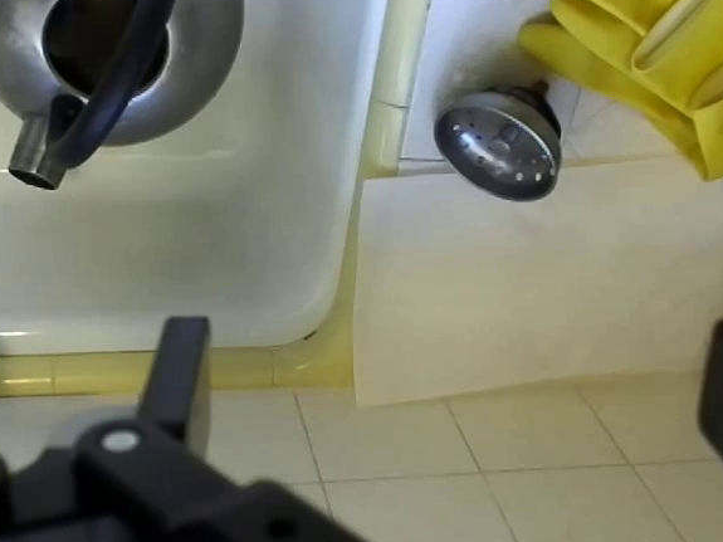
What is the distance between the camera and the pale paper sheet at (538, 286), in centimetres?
66.8 cm, roughly.

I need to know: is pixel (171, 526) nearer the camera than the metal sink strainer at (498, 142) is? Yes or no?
yes

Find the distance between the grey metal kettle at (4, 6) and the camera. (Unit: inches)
It's roughly 21.4 in from the lens.

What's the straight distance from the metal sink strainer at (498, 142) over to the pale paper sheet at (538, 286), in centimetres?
~14.8 cm

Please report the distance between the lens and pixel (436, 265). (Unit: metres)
Close to 0.637 m.

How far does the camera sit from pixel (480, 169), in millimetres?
It's 577 mm away.

